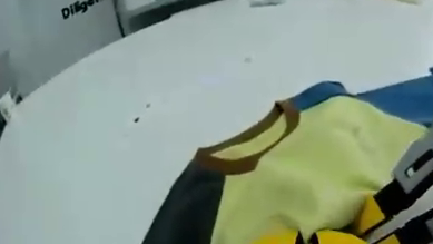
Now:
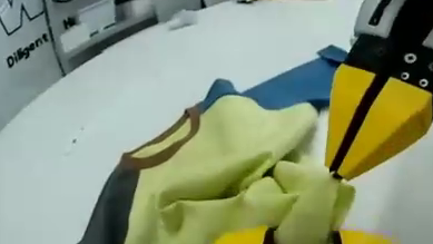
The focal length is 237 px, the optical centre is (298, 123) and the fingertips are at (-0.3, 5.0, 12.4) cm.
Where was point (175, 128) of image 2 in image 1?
[266, 125]
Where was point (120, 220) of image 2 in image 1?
[200, 237]
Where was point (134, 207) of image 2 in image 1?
[218, 223]
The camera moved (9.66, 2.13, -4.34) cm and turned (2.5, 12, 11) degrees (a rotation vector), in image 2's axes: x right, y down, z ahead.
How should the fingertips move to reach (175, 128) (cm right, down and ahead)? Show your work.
Same point in image 1: (266, 125)
Lens distortion: too large to triangulate
Estimated depth: about 30.9 cm
Right of the camera: about -17.7 cm
Down from the camera: about 0.8 cm
Offset = (right, down, depth) - fingertips = (-17.7, 0.8, 30.9) - (-0.3, 5.0, 12.4) = (-17.4, -4.2, 18.5) cm
If I closed now, would that point be between the fingertips? no
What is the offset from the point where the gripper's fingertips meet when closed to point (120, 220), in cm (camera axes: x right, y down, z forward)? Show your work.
Same point in image 1: (200, 237)
Lens distortion: too large to triangulate
Estimated depth: about 18.6 cm
Right of the camera: about -19.2 cm
Down from the camera: about 10.4 cm
Offset = (right, down, depth) - fingertips = (-19.2, 10.4, 18.6) - (-0.3, 5.0, 12.4) = (-18.9, 5.4, 6.2) cm
If I closed now, would that point be between the fingertips? no
